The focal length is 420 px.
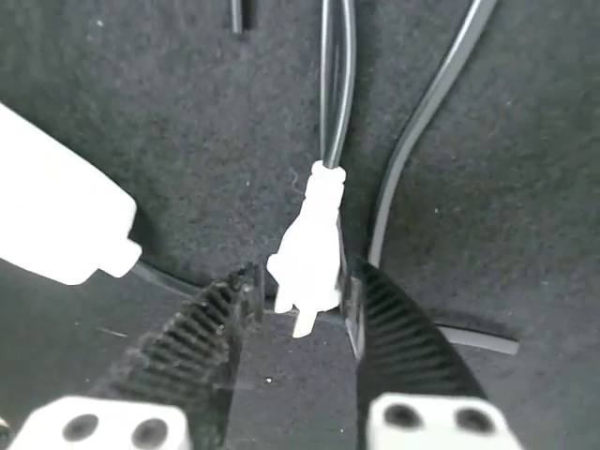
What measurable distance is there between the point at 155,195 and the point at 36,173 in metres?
0.030

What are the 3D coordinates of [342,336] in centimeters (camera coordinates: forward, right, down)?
(15.2, 1.7, 4.2)

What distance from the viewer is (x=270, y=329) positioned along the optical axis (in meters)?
0.151

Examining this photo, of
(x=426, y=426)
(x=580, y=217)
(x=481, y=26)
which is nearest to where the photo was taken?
(x=426, y=426)

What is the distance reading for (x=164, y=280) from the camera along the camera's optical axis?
0.140 meters

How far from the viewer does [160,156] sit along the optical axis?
0.117 metres

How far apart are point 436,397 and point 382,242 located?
2.14 inches

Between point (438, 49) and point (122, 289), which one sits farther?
point (122, 289)

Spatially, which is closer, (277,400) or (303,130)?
(303,130)

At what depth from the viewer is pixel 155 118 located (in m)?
0.112

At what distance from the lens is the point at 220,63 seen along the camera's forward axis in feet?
0.340

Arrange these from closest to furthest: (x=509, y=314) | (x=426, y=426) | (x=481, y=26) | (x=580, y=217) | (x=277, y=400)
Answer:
(x=426, y=426) < (x=481, y=26) < (x=580, y=217) < (x=509, y=314) < (x=277, y=400)

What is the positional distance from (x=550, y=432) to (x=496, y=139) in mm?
141

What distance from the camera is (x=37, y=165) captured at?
10.6 cm

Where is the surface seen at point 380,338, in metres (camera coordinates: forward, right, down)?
(0.096, 0.019, 0.027)

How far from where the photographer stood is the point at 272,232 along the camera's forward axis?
129 mm

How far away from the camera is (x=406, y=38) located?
10.0 cm

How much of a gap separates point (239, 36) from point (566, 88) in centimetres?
8.0

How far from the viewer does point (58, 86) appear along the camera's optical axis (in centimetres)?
10.8

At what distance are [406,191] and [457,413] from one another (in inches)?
2.43

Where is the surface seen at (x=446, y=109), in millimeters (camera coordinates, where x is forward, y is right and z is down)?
(108, 38, -28)

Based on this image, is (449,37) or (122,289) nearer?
(449,37)

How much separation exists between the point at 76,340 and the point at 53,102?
0.295 feet
